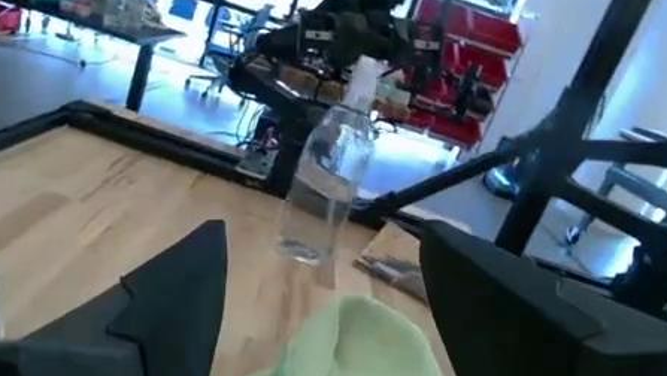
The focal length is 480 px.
Input: Which sits further from the lens, point (x=88, y=164) or point (x=405, y=214)? Answer in a sentence.
Output: It would be point (x=405, y=214).
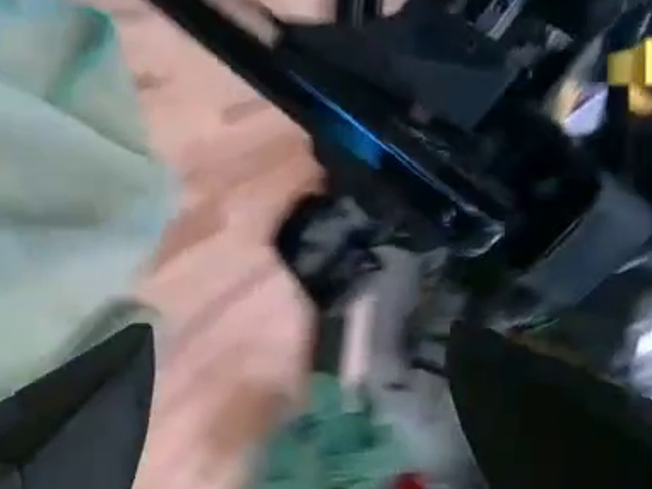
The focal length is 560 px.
Input: Which sits further from the lens, point (x=541, y=291) or point (x=283, y=84)? Answer in a sentence.
Output: It would be point (x=541, y=291).
